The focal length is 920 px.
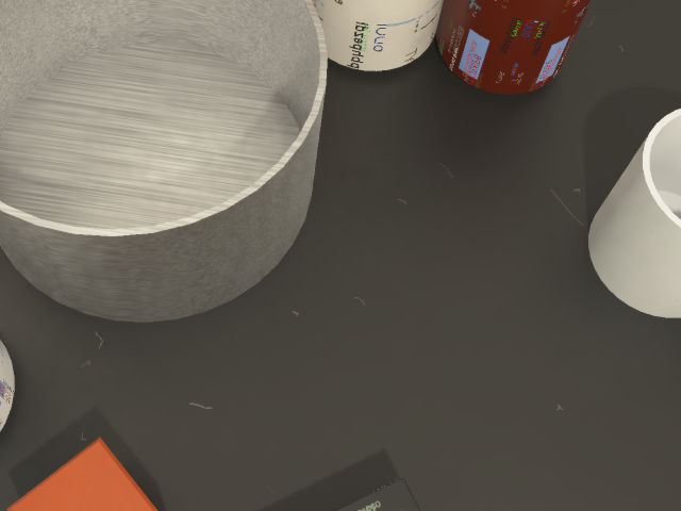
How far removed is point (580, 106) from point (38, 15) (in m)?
0.289

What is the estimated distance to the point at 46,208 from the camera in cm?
45.3

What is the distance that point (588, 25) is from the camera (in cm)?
53.2

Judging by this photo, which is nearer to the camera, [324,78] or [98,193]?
[324,78]

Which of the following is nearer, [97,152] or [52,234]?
[52,234]

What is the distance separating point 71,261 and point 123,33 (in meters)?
0.167

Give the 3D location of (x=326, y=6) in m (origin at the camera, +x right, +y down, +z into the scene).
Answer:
(-0.007, -0.127, 0.469)

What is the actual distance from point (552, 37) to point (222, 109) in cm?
17.4

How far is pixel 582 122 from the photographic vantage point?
50.2 centimetres

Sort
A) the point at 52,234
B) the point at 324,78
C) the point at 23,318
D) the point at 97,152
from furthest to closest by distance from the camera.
the point at 97,152 → the point at 23,318 → the point at 324,78 → the point at 52,234

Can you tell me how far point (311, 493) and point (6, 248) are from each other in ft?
0.568

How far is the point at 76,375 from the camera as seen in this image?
421mm

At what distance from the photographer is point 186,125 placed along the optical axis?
480mm

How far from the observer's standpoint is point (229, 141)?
0.477m

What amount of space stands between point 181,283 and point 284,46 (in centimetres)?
13.3

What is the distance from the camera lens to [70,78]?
488 millimetres

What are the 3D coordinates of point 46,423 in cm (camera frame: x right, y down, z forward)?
(-13.2, 7.5, 41.1)

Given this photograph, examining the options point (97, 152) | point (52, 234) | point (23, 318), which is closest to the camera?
point (52, 234)

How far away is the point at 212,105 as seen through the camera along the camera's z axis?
486 millimetres

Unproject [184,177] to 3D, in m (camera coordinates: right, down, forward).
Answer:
(-0.079, -0.040, 0.466)

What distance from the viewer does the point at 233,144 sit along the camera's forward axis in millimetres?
476

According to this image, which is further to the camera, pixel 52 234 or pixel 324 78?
pixel 324 78

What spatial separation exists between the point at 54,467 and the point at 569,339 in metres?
0.247
